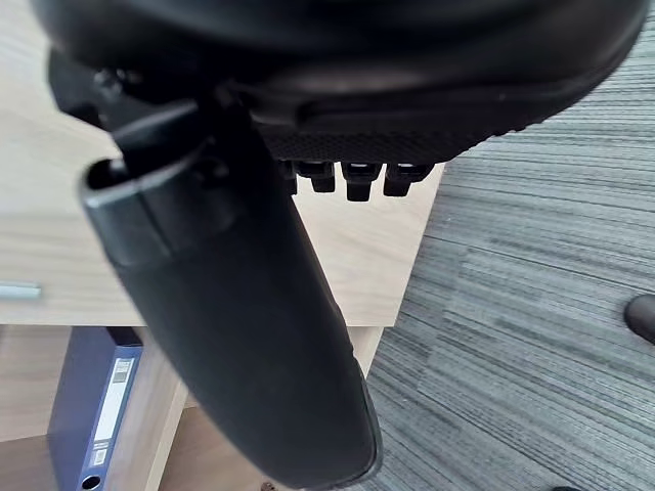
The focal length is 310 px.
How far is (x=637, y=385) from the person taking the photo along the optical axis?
444 mm

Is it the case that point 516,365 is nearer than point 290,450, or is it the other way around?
point 290,450

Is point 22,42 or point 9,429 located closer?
point 22,42

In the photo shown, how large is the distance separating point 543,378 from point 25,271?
68.2 centimetres

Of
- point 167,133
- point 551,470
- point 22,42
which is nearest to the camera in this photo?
point 167,133

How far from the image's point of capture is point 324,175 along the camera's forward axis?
12.7cm

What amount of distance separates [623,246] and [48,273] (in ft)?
2.372

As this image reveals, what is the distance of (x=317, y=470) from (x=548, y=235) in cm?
61.8

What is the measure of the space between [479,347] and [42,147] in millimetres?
663

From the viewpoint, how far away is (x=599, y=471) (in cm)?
45.3

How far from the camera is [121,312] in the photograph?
28.4cm

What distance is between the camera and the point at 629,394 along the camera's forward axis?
44.7 centimetres

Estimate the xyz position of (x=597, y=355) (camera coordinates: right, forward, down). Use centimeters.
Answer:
(41.2, 48.0, 16.8)

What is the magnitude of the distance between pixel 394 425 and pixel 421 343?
18.7 centimetres

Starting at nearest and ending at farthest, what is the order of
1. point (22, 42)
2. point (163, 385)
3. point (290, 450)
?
1. point (290, 450)
2. point (22, 42)
3. point (163, 385)

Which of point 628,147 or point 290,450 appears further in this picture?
point 628,147

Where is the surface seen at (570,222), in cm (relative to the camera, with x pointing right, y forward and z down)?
(40.9, 53.3, -4.5)

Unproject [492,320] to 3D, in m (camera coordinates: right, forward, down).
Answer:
(0.299, 0.582, 0.136)

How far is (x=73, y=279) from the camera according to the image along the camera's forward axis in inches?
9.87

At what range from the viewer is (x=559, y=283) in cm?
52.8

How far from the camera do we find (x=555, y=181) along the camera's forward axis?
557mm

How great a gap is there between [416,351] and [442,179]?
0.384 m

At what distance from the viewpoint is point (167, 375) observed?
0.397 m
